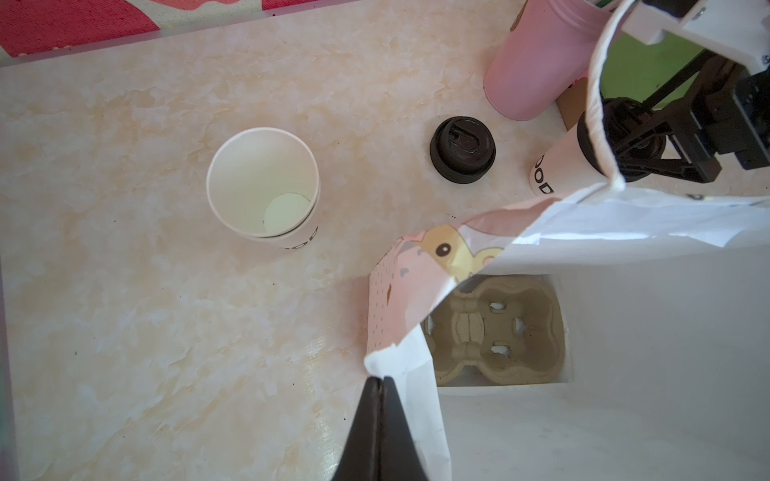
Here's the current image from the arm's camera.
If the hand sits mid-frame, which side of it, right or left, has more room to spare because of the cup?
Right
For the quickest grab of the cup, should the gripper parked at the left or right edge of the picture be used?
Left
